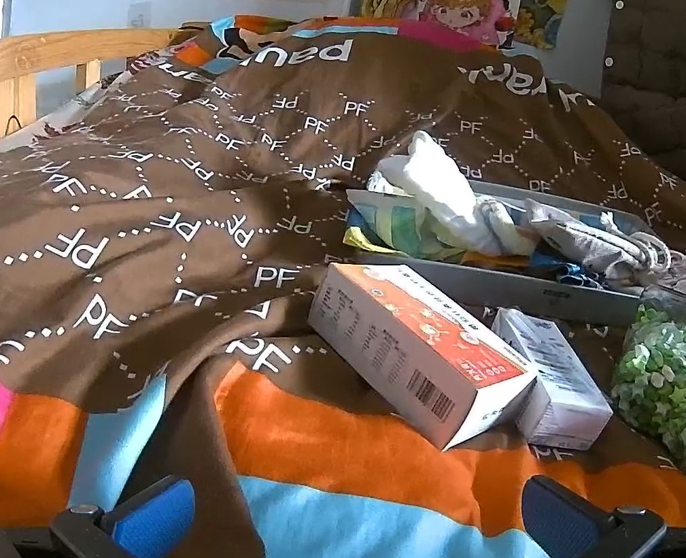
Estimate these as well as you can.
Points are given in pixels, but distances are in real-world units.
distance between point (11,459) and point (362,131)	60.4 centimeters
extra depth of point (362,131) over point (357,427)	44.0 centimeters
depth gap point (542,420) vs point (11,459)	10.3 centimeters
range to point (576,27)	111.3 centimeters
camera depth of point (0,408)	18.7 centimeters
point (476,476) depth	24.4 centimeters
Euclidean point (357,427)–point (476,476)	6.9 centimeters
